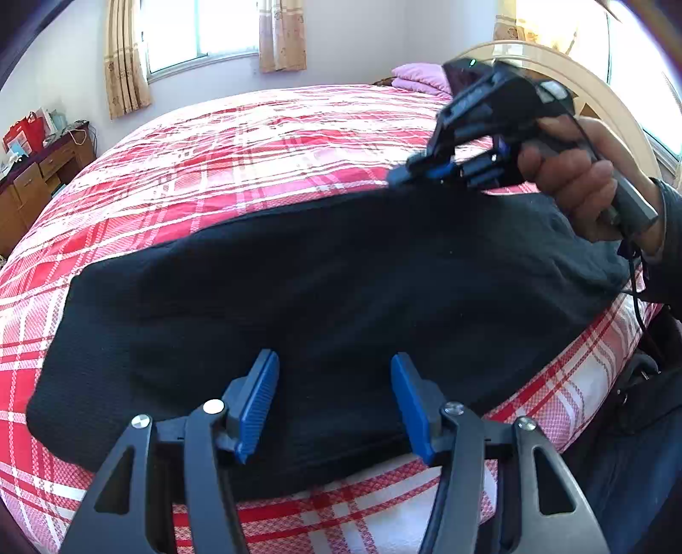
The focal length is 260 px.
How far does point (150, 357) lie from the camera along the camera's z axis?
9.9cm

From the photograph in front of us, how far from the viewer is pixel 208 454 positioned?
0.05m

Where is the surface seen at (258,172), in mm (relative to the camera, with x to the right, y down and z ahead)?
(-79, -125, 248)

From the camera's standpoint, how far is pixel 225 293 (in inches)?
4.97

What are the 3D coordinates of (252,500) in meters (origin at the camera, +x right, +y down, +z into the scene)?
(-0.034, 0.089, 0.080)

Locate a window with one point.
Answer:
[200, 30]

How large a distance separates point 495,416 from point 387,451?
0.205ft

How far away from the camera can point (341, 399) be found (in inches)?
4.21

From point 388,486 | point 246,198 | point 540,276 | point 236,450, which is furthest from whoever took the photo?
point 246,198

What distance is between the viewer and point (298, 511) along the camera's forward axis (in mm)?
79

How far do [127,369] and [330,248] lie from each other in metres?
0.13

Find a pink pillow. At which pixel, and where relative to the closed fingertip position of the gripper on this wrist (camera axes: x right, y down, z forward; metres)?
(420,76), offset (0.479, -1.203, 0.876)

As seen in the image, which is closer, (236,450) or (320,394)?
(236,450)

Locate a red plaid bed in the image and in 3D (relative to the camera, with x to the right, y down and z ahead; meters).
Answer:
(255, 141), at (-0.114, -0.220, 0.327)

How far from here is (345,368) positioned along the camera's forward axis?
11.4cm

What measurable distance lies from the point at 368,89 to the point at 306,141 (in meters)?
0.97

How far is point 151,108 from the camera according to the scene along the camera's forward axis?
1328 mm

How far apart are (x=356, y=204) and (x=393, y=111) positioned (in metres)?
0.53

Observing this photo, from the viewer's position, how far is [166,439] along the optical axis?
59 mm

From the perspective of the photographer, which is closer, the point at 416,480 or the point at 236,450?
the point at 236,450
